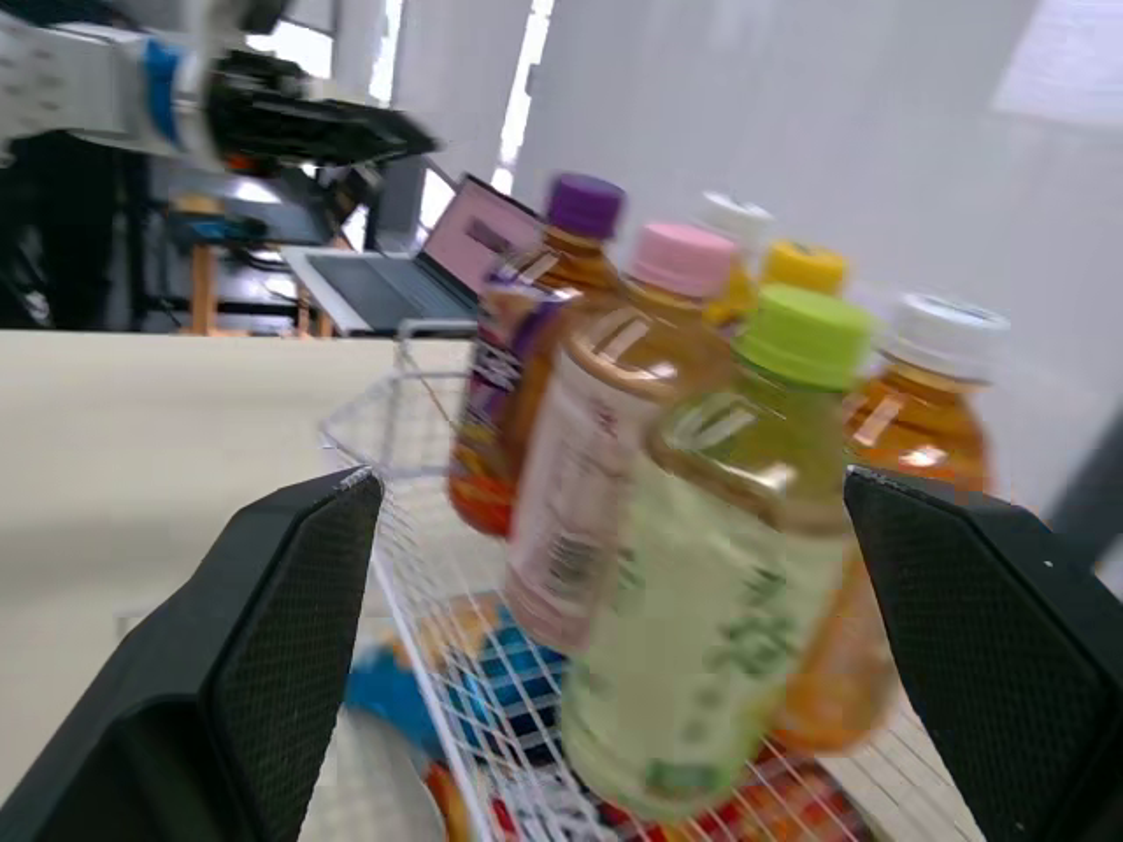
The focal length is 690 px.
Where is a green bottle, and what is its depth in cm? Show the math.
Position in the image: (739, 535)
Edges: (626, 521), (835, 589)
Apparent span = √((835 - 626)² + (589 - 521)²) = 220 px
Actual span ≈ 5.7 cm
Depth = focal length × actual span / apparent span = 690 × 5.7 / 220 = 17.9 cm
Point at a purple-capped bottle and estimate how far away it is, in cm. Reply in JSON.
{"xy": [532, 293], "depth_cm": 27.2}
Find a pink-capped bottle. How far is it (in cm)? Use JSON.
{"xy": [641, 349], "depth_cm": 21.6}
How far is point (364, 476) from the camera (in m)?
0.097
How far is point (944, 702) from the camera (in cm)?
7.8
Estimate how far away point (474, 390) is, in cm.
30.0
